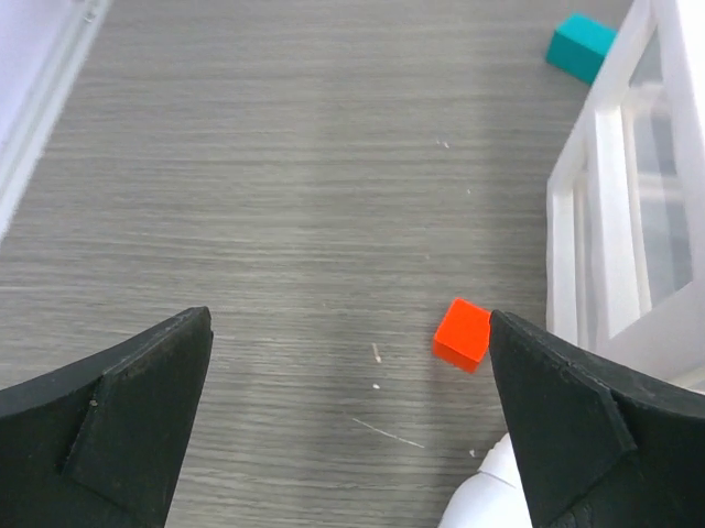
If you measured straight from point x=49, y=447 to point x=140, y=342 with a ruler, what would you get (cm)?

They're about 4.2 cm apart.

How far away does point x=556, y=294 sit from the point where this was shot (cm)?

Roughly 24.2 cm.

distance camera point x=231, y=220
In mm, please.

Estimated at 292 mm.

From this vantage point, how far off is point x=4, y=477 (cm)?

It's roughly 6.3 cm from the lens.

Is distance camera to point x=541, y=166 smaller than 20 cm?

No.

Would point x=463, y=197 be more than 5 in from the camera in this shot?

Yes.

